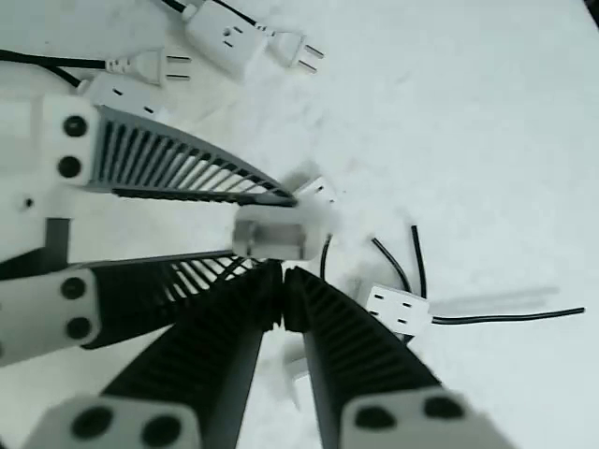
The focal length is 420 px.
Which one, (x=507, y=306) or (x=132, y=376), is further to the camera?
(x=507, y=306)

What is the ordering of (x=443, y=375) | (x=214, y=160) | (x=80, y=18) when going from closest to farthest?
(x=214, y=160) < (x=80, y=18) < (x=443, y=375)

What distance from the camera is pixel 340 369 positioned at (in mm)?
88

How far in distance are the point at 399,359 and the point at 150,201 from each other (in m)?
0.236

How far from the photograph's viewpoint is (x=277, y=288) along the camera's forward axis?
4.84 inches

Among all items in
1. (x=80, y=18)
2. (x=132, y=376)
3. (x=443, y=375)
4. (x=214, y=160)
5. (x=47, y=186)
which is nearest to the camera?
(x=132, y=376)

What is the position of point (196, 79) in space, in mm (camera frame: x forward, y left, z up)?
(294, 79, 101)

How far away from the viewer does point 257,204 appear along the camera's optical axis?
0.447ft

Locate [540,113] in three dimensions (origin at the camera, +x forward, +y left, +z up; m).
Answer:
(0.357, -0.194, 0.094)

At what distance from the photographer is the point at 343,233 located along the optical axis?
315 millimetres

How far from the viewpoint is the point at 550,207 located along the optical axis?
357 millimetres

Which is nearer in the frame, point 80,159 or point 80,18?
point 80,159

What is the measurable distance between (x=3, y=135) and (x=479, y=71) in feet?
1.112

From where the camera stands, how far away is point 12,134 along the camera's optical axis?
101mm

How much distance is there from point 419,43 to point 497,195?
0.136m

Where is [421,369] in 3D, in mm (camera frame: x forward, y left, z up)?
(87, -23, -30)

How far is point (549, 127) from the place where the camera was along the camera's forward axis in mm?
359

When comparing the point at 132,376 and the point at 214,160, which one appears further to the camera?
the point at 214,160

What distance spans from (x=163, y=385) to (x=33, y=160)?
0.217ft

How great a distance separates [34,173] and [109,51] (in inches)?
8.46

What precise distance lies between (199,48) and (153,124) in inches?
7.52

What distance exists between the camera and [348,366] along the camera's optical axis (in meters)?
0.089

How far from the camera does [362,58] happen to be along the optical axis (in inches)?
12.70
